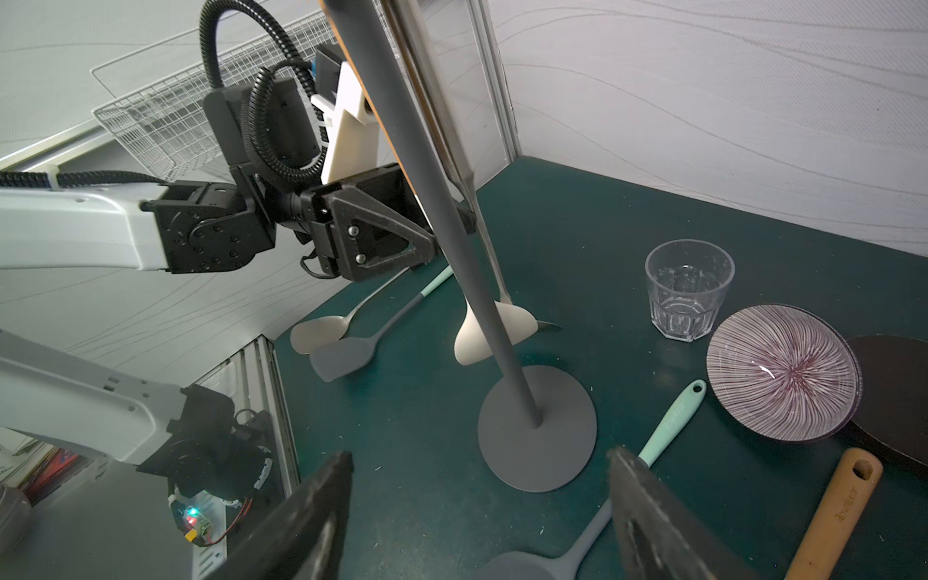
How much does the wrist need to advance for the fingertips to be even with the spatula @ (678, 415)?
18.6 cm
In this wrist-cam shot, is the spatula @ (678, 415) on the left or the right side of the fingers?
right
